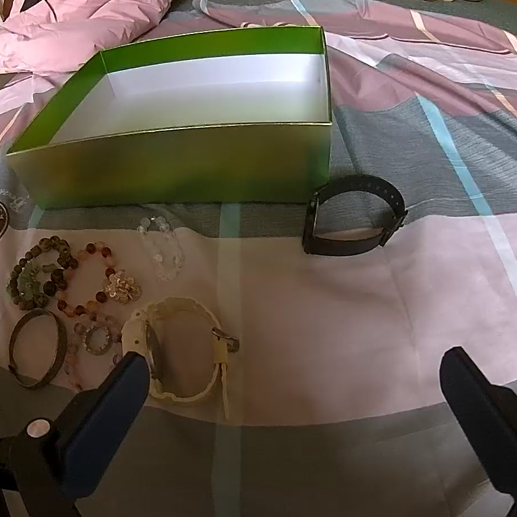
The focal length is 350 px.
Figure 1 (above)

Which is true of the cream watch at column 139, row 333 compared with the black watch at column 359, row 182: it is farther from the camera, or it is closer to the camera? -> Closer
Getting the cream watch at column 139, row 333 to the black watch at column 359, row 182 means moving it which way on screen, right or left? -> Right
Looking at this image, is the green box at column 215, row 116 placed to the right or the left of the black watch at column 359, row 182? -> Left
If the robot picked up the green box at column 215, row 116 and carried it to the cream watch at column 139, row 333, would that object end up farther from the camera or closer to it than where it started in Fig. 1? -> Closer
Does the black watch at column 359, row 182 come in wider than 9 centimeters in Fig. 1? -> Nope
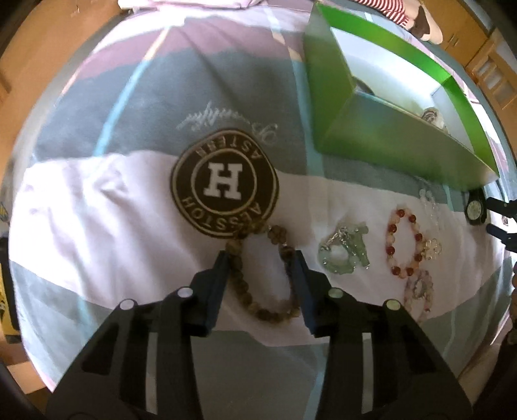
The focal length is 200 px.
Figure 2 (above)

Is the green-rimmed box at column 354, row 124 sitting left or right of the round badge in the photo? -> Right
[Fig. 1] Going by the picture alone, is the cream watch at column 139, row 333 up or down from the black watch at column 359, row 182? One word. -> Down
